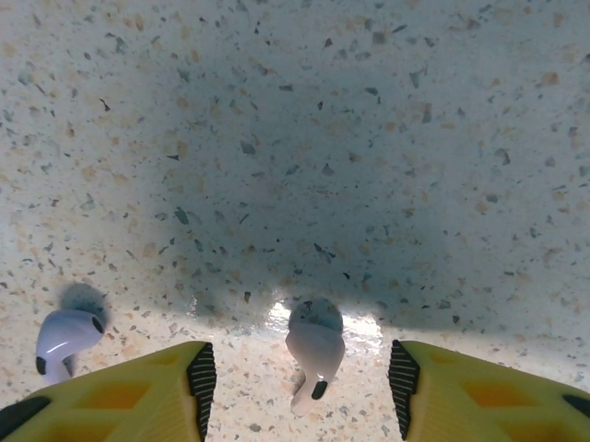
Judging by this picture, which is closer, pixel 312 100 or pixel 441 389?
pixel 441 389

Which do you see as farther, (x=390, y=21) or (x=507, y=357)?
(x=507, y=357)

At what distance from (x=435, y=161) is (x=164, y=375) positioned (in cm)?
7.8

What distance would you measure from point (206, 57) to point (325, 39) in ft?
0.096

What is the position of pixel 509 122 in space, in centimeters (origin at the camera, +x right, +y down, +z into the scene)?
(5.1, -2.5, 8.6)

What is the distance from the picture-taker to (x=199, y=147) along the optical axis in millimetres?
94

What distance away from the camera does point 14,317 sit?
0.372 feet

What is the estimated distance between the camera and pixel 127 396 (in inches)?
2.79

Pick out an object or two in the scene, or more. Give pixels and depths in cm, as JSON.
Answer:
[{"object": "pale earbud", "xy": [313, 345], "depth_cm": 9.8}]

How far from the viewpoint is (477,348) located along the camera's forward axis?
0.340ft

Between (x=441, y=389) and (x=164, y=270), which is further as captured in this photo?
(x=164, y=270)

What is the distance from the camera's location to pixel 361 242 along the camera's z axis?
0.097 metres

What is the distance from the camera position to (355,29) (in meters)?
0.083

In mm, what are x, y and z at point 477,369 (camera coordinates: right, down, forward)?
(36, 29, 71)

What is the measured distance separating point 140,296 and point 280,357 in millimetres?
46

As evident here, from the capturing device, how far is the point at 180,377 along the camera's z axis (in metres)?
0.070

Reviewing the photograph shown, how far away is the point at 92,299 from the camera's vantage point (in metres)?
0.109
